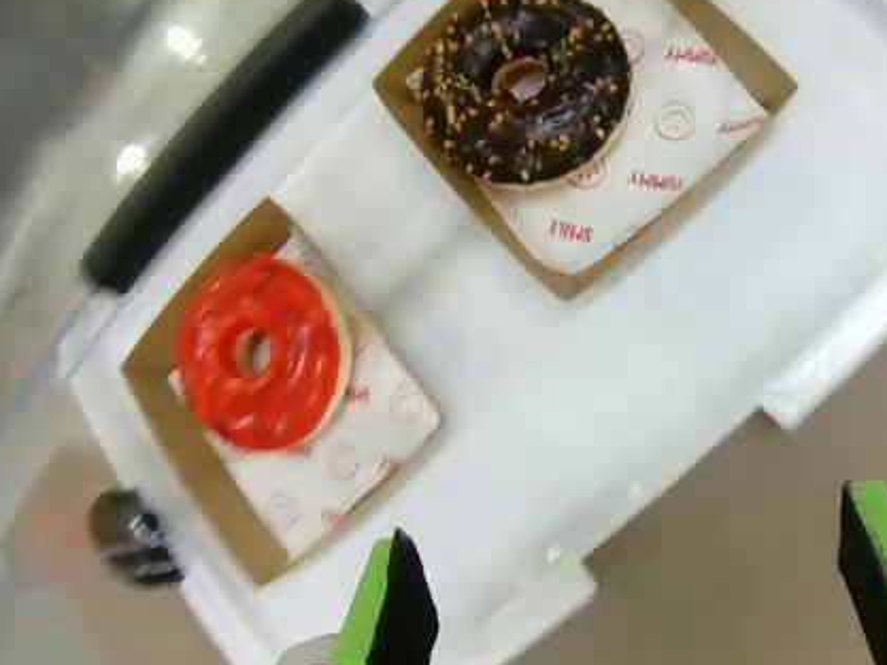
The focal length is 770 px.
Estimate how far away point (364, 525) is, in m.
0.344
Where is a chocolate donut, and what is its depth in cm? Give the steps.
Location: (532, 37)
Endpoints: (422, 84), (628, 84)
Apparent size = 628 − 422 = 206 px
Real size ≈ 9.0 cm
Depth = focal length × real size ÷ apparent size = 770 × 9.0 ÷ 206 = 33.6 cm
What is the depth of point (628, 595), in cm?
31.8
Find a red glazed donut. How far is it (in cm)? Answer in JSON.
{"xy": [269, 408], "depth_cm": 33.0}
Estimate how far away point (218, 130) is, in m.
0.156
